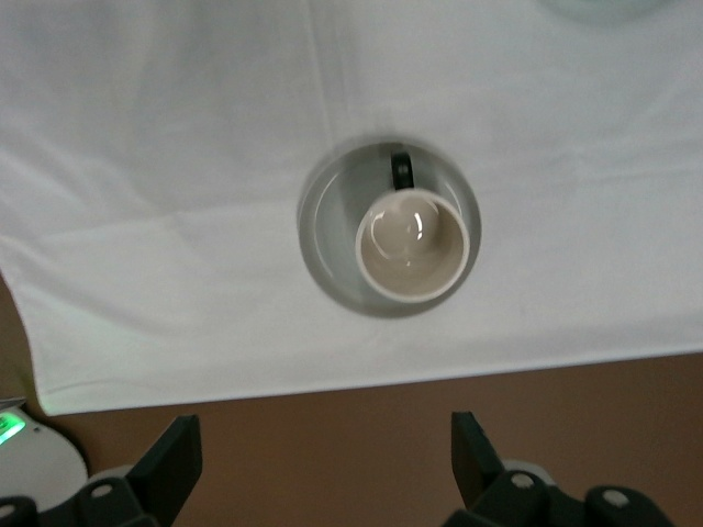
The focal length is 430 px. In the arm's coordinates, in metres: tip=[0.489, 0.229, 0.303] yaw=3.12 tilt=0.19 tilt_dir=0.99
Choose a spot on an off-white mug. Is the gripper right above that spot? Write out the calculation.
Off-white mug: pixel (413, 246)
Where the gripper would land: (368, 248)
Error right in the image ≈ 0.046 m
Error up in the image ≈ 0.002 m
Image right, in the arm's axes = (cos(yaw), sin(yaw)) = (cos(3.12), sin(3.12)) = (-1.000, 0.022)
Image up, in the arm's axes = (-sin(yaw), cos(yaw)) = (-0.022, -1.000)
Move = error right × image right + error up × image up = 0.046 × (-1.000, 0.022) + 0.002 × (-0.022, -1.000) = (-0.046, -0.001) m
Target = tip + move = (0.489, 0.229) + (-0.046, -0.001) = (0.443, 0.228) m
Length of the move = √((-0.046)² + (-0.001)²) = 0.046 m
Lined up (within 0.02 m)? 0.046 ≥ 0.02, so no
